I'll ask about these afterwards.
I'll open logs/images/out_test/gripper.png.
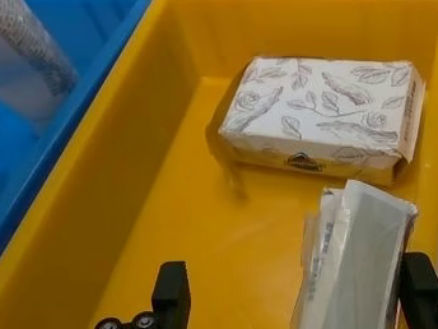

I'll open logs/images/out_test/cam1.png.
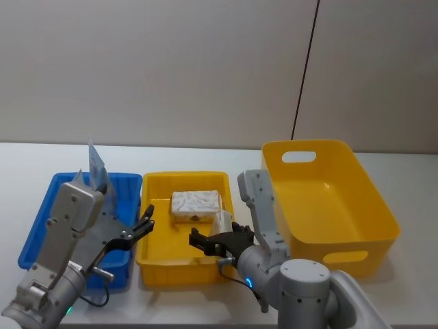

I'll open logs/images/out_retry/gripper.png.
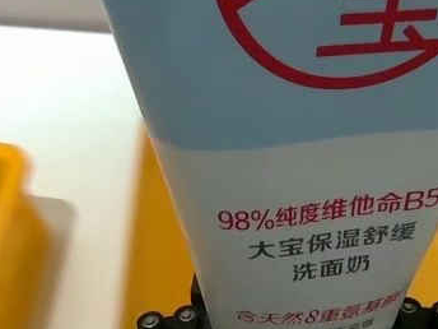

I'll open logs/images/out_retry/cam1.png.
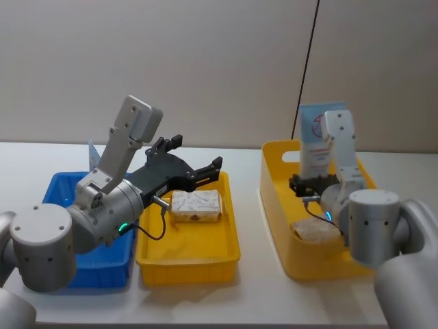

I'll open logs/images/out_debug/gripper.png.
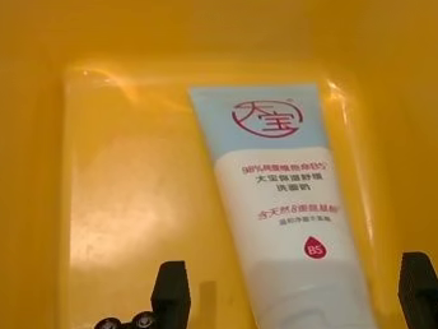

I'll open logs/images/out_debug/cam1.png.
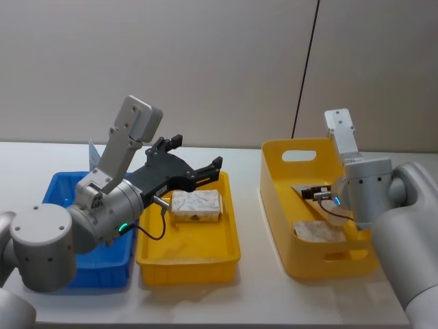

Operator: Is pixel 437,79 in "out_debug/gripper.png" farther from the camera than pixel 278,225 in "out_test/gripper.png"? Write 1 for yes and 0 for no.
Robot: 0
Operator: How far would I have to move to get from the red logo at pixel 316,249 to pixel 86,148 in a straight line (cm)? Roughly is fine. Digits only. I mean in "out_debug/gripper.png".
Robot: 13
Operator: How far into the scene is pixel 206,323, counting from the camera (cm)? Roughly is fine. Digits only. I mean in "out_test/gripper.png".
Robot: 26
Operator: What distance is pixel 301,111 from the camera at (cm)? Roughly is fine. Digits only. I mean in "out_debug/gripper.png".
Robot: 28
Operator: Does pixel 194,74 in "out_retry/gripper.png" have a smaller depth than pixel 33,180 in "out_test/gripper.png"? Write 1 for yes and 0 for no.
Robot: 1
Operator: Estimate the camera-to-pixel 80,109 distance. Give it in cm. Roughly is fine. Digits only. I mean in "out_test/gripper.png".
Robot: 28
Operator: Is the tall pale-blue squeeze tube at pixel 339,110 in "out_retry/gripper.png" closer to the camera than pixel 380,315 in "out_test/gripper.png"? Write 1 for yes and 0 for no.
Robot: 1
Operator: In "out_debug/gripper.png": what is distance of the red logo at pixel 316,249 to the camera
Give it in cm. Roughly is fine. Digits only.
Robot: 24
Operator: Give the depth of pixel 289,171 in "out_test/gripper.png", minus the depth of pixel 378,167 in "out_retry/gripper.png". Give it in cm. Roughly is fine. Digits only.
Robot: 21
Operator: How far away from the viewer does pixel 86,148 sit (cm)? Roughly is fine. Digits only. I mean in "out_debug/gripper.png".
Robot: 28
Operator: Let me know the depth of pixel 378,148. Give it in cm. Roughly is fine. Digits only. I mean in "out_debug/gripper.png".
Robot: 28
